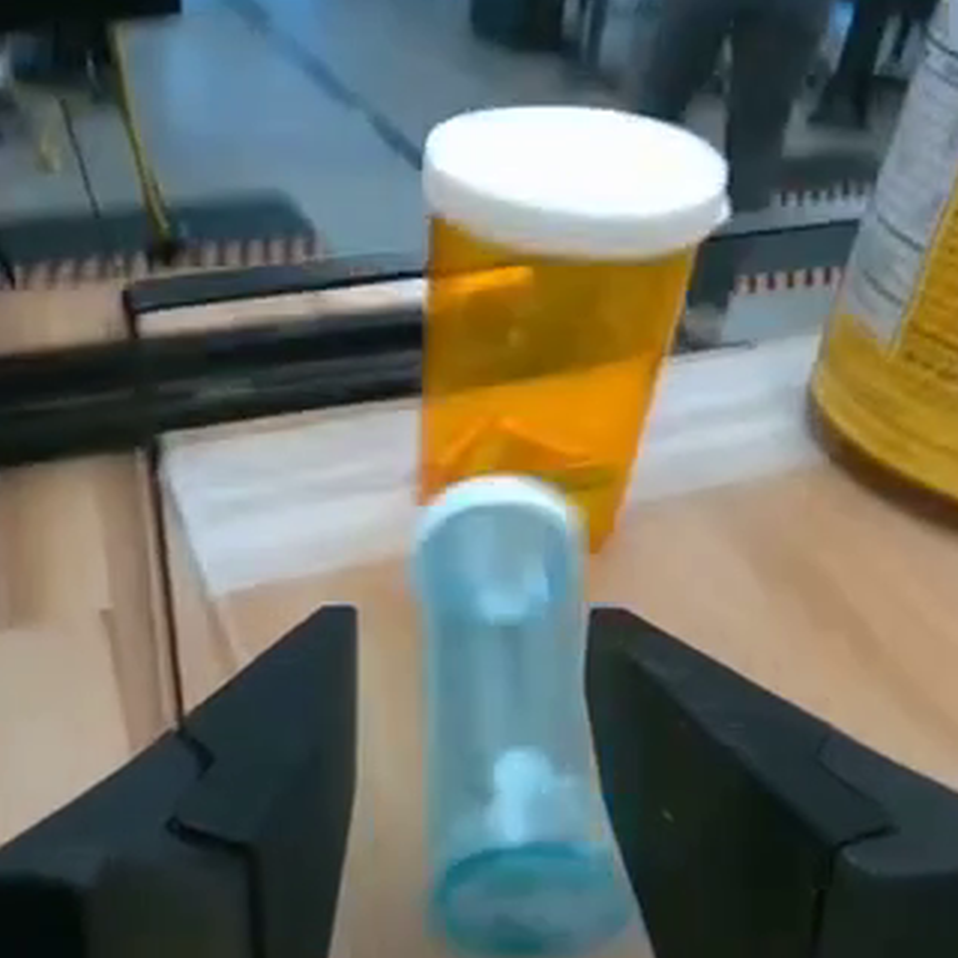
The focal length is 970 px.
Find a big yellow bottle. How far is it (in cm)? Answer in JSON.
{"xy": [573, 190], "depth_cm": 13.3}
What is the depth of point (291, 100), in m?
3.912
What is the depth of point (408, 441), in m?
0.197
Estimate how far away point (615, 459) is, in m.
0.161
